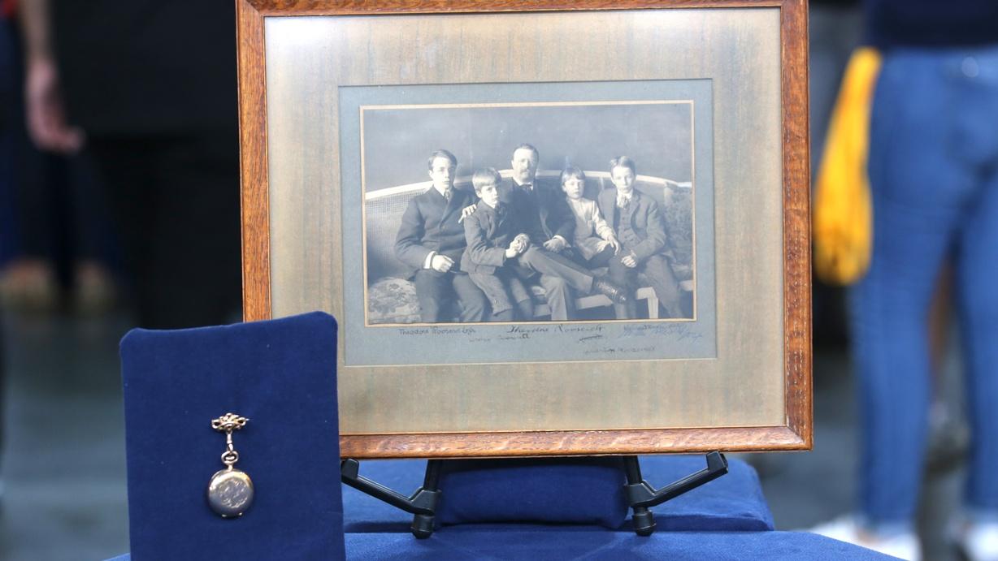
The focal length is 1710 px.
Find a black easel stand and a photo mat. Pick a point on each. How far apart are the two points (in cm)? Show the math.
Black easel stand: at (432, 491), depth ≈ 145.0 cm
Photo mat: at (558, 145), depth ≈ 140.4 cm
Offset in the image plane ≈ 30.9 cm
Depth offset = 145.0 − 140.4 = 4.6 cm
Total distance = √(offset in the image plane² + depth offset²) = √(30.9² + 4.6²) = 31.2 cm
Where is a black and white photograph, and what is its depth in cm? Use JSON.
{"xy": [528, 210], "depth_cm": 140.4}
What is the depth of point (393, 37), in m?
1.40
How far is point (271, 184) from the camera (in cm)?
139.8
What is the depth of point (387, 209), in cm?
140.4
